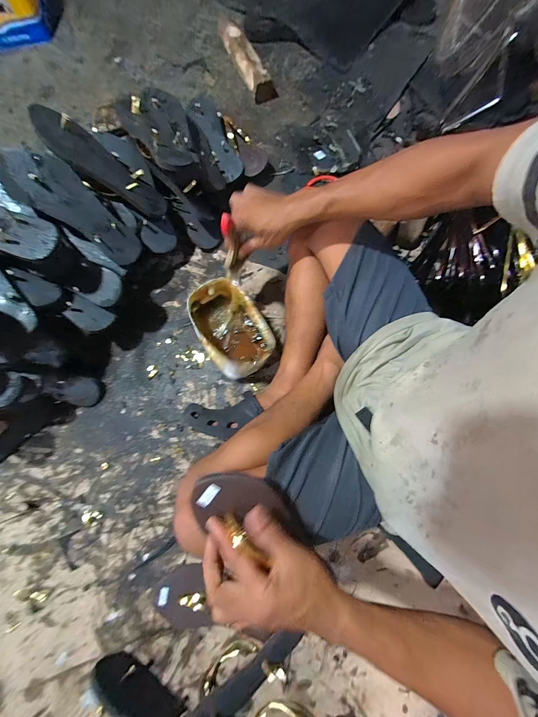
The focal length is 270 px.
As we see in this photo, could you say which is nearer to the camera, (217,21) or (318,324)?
(318,324)

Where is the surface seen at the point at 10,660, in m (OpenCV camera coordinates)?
(-0.480, 0.561, 0.499)

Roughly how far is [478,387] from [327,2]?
142.5 cm

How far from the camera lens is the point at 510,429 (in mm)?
200

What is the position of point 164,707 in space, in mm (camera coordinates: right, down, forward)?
(-186, 621, 478)

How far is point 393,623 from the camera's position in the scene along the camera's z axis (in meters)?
0.272

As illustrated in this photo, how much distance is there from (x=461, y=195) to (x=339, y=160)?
1.582 feet

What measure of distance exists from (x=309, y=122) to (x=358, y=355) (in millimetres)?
706

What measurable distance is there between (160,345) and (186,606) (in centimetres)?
51.0

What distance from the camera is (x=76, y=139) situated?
1.590ft

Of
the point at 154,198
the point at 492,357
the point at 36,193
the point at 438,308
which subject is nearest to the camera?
the point at 492,357

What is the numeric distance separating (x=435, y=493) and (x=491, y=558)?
0.072 meters

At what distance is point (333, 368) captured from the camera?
51.6 cm

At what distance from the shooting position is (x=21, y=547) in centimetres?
54.6

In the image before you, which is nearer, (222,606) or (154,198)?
(222,606)

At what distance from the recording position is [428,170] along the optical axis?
1.036 feet

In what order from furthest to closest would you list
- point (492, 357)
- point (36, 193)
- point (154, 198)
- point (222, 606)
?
1. point (154, 198)
2. point (36, 193)
3. point (222, 606)
4. point (492, 357)

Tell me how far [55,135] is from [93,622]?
0.900m

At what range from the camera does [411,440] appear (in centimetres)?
32.0

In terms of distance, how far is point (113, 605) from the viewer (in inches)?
20.92

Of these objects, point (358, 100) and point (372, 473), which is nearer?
point (372, 473)

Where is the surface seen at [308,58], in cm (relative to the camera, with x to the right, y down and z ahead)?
(11.2, -86.3, 77.4)

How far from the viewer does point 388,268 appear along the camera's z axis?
45.6 centimetres
